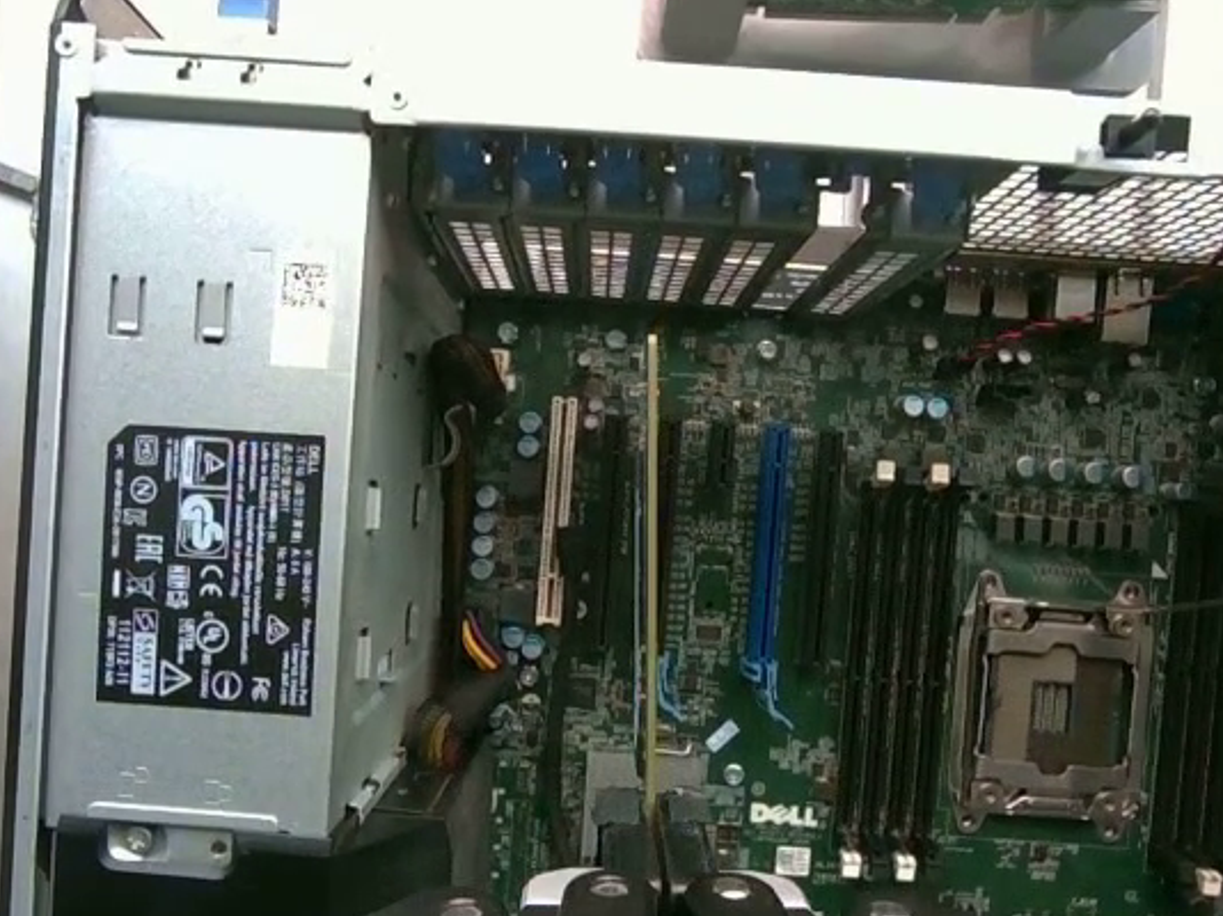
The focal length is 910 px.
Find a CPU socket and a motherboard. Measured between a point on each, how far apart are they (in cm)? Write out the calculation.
CPU socket: pixel (1052, 708), depth ≈ 34.6 cm
Motherboard: pixel (949, 669), depth ≈ 34.8 cm
Difference in the image plane ≈ 4.2 cm
Depth difference = 34.8 - 34.6 = 0.2 cm
Distance = √(difference in the image plane² + depth difference²) = √(4.2² + 0.2²) = 4.2 cm
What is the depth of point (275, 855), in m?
0.206
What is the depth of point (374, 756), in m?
0.251
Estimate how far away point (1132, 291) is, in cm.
31.6
